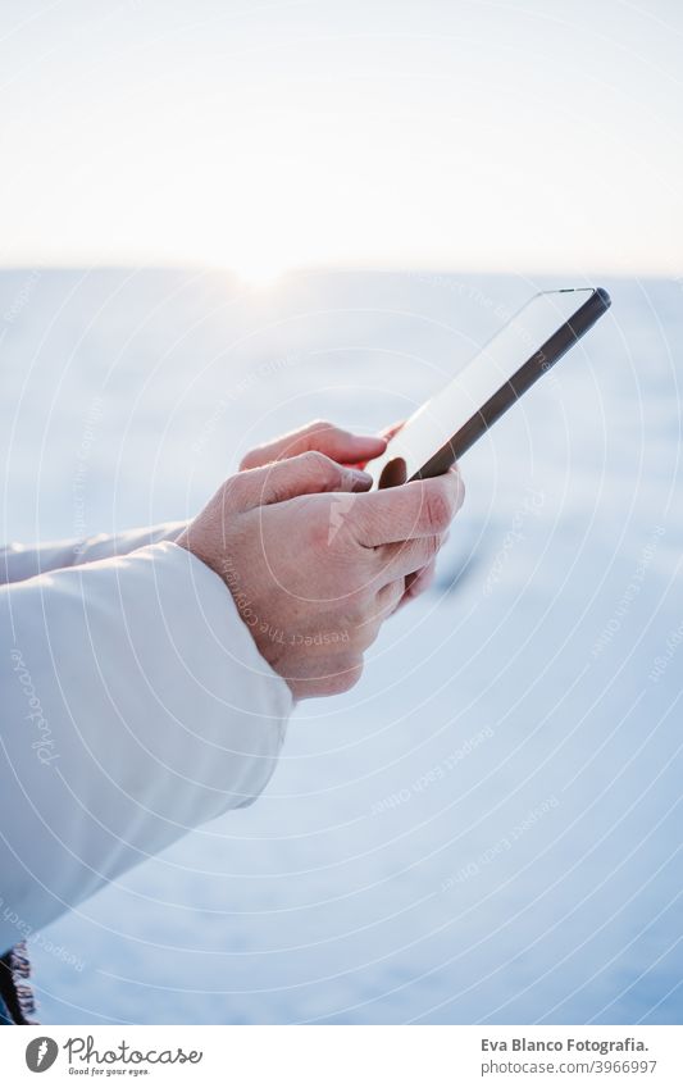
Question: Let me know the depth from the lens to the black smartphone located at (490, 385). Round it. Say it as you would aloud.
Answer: twenty-six inches

